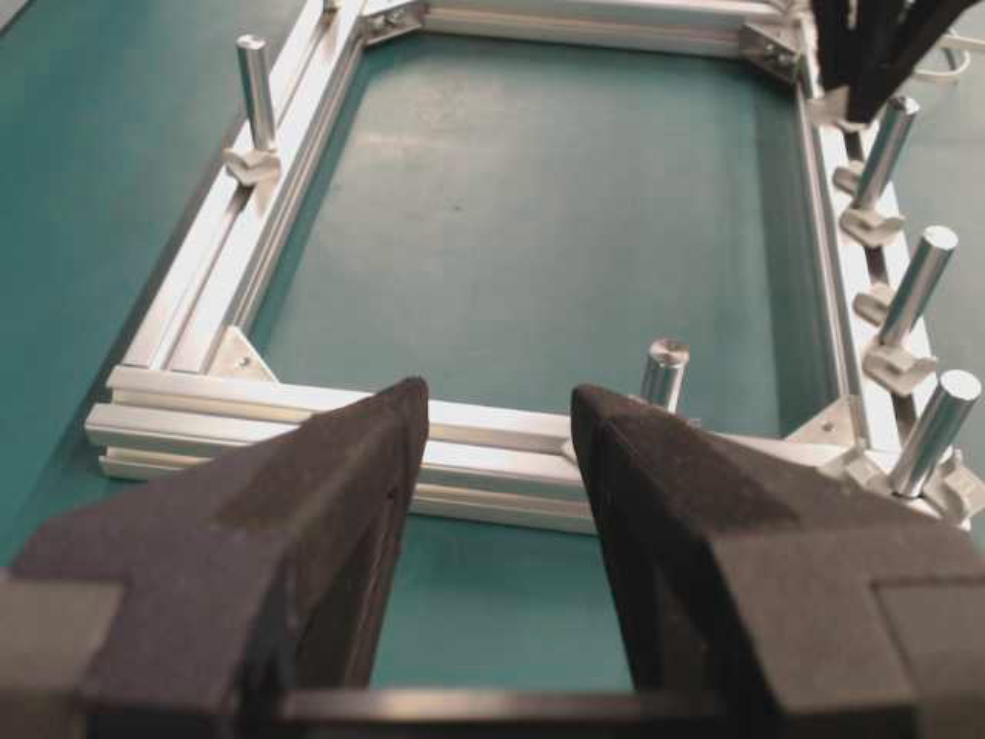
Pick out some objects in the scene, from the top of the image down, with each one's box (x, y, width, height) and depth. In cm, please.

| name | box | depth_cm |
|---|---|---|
| aluminum frame | [86, 0, 848, 533] | 35.4 |
| silver metal rod | [237, 35, 40, 116] | 41.1 |
| silver metal rod | [853, 95, 67, 114] | 38.7 |
| white plastic holder | [223, 148, 59, 40] | 43.3 |
| white plastic holder | [840, 208, 65, 41] | 41.5 |
| silver metal rod | [877, 226, 82, 120] | 33.2 |
| silver metal rod | [640, 339, 50, 74] | 30.8 |
| white plastic holder | [862, 343, 77, 54] | 35.9 |
| silver metal rod | [890, 371, 92, 128] | 28.5 |
| white plastic holder | [922, 450, 63, 75] | 32.5 |

